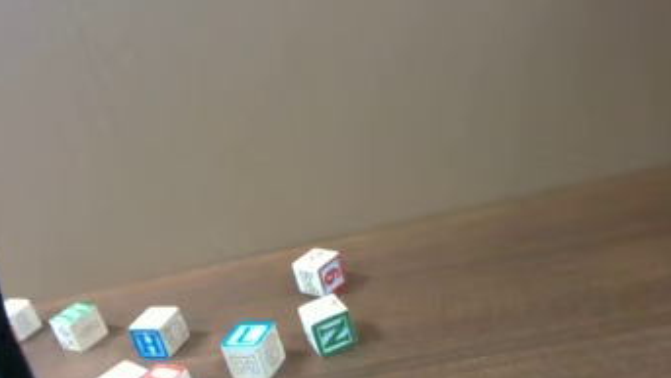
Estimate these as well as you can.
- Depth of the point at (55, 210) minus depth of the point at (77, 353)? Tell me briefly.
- It's 10.4 cm farther away.
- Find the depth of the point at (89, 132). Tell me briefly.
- About 62.6 cm from the camera.
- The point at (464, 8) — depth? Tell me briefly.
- Depth: 57.2 cm.
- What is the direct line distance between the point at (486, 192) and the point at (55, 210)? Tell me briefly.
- 43.0 cm or so.
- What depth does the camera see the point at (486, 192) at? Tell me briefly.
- Looks like 63.1 cm.
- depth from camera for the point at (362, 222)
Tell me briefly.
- The camera is 64.7 cm from the point at (362, 222).
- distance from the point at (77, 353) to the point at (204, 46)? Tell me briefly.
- Looks like 29.1 cm.
